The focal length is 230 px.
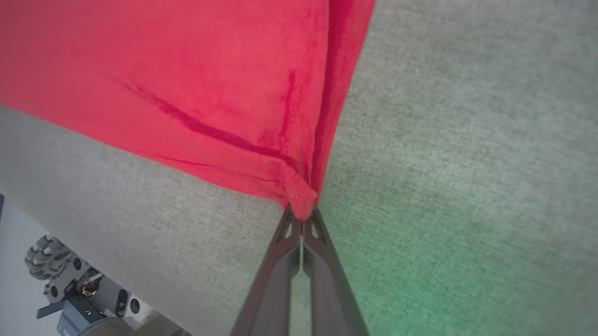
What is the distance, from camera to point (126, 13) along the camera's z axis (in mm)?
116

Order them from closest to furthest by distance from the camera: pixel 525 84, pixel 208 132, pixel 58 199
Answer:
pixel 525 84
pixel 208 132
pixel 58 199

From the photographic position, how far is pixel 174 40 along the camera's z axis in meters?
0.108

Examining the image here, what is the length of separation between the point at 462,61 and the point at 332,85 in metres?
0.048

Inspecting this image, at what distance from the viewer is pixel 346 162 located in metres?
0.097

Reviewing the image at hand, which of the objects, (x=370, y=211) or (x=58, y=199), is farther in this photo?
(x=58, y=199)

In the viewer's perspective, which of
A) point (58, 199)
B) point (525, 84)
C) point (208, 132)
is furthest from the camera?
point (58, 199)

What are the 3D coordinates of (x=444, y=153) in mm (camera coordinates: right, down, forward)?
(55, -12, 87)

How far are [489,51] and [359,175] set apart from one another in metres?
0.064

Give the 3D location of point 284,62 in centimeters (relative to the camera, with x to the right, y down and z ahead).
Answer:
(-0.6, -5.1, 9.6)

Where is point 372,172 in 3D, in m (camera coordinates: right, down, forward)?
(0.030, -0.005, 0.094)

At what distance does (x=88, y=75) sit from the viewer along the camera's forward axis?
127 millimetres

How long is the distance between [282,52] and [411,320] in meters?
0.125

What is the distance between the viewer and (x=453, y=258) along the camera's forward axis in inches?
3.50

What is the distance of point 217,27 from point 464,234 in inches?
5.27

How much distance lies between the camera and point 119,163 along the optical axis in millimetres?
134

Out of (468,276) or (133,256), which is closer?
(468,276)

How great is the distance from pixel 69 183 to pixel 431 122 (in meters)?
0.219

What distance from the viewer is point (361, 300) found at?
0.330ft

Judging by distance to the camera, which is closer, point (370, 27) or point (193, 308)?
point (370, 27)

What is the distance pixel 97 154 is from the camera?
0.455ft

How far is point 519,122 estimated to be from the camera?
0.261ft

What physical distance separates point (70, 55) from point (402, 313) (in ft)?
0.743
